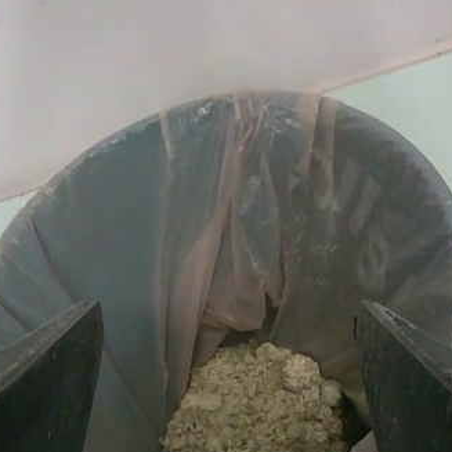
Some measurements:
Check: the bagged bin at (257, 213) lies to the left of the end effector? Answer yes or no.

no

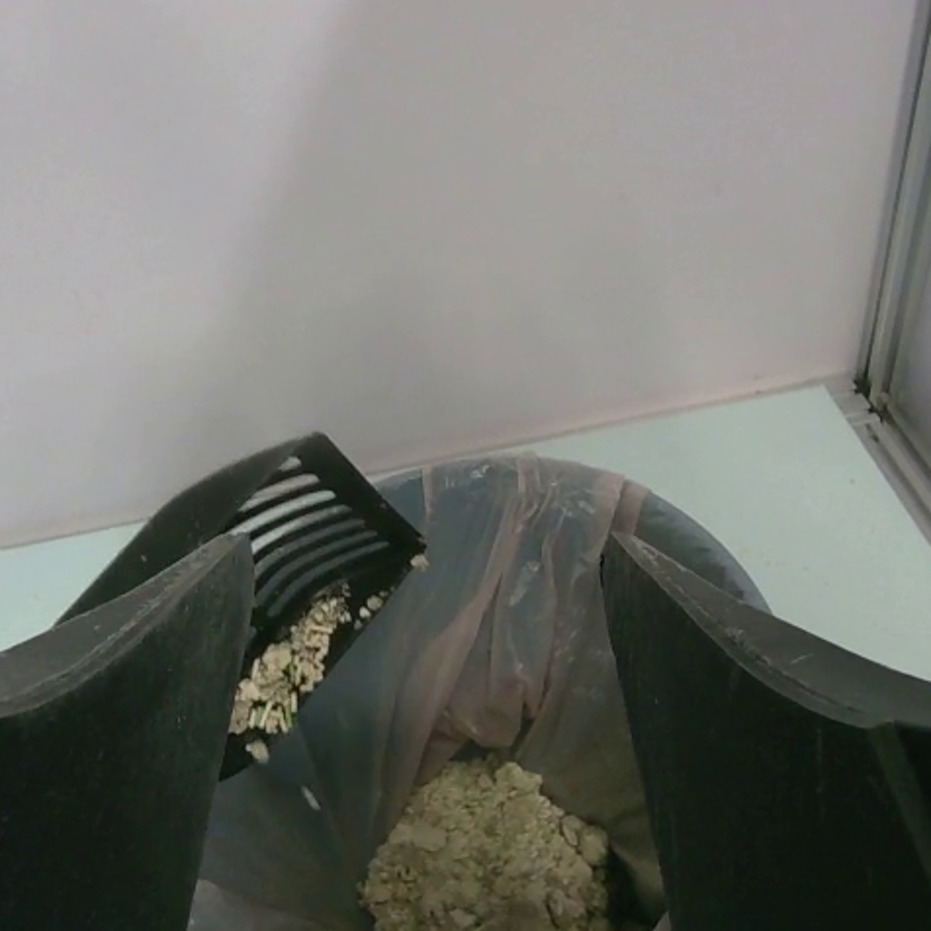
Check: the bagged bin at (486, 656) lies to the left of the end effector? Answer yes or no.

no

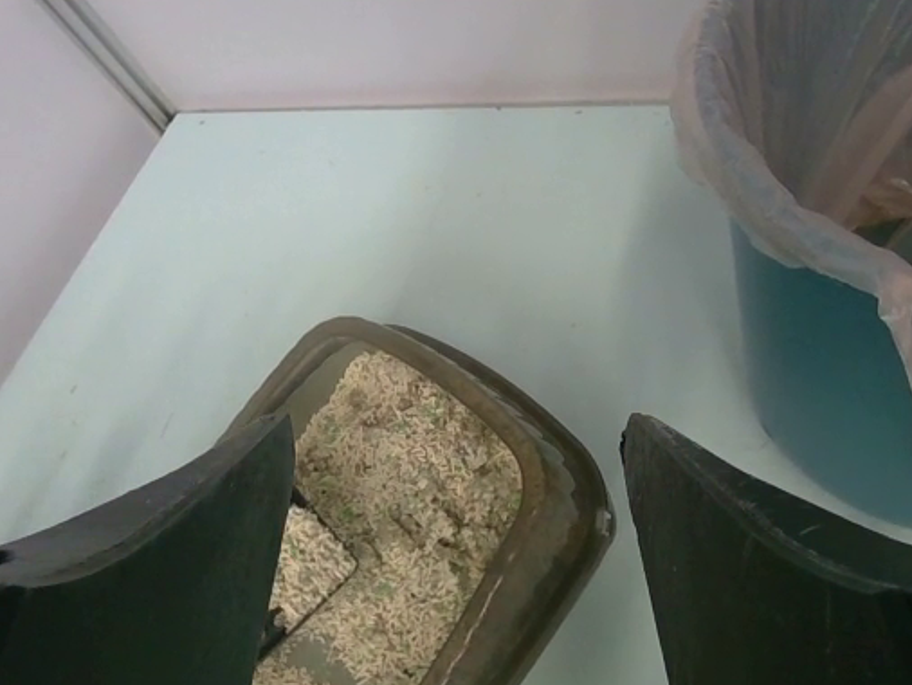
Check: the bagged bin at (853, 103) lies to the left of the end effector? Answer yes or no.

no

